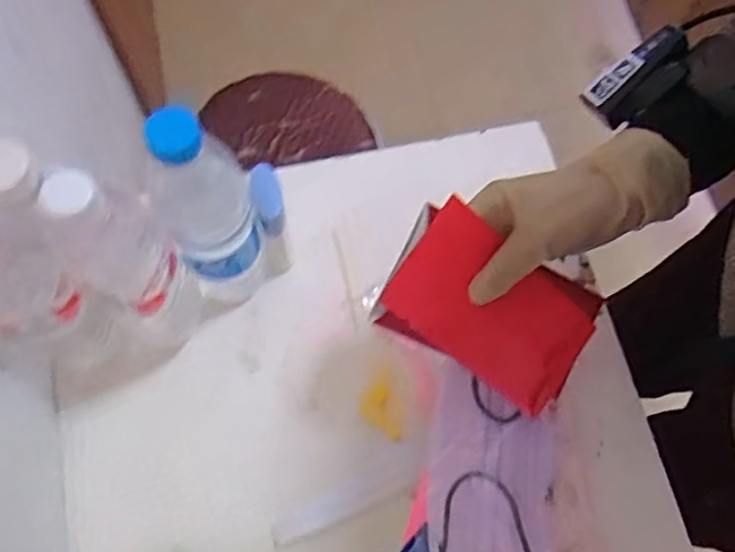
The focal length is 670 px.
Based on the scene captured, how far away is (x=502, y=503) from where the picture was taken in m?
0.49

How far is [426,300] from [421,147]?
236 millimetres

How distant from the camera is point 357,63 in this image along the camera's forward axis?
236.9cm

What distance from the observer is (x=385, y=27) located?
7.640 ft

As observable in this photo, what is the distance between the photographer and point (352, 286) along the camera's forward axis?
0.58m

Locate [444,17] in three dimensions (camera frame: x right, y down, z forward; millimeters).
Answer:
(273, -911, 2377)

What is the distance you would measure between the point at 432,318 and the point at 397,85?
2125 mm

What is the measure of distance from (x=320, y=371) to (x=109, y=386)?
0.553 feet

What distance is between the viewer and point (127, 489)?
496 millimetres

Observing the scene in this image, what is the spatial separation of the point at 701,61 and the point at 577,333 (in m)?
0.20

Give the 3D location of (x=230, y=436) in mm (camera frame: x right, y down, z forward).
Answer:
(-107, 125, 527)

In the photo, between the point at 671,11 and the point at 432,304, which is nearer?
the point at 432,304

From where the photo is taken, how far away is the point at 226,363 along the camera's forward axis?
1.797ft

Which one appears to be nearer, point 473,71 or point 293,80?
point 293,80

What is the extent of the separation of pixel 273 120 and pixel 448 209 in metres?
0.64

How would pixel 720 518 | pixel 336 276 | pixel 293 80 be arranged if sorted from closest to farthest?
pixel 336 276 → pixel 720 518 → pixel 293 80

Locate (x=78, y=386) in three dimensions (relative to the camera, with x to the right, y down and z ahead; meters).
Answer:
(-0.224, 0.086, 0.523)

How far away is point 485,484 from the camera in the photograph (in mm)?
491

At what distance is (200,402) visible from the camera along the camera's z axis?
0.53 m

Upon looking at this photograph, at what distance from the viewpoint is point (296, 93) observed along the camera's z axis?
1.03 meters

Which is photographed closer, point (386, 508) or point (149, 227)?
point (149, 227)

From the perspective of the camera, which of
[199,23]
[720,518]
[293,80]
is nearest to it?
[720,518]

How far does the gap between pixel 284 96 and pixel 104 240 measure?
63.7 centimetres
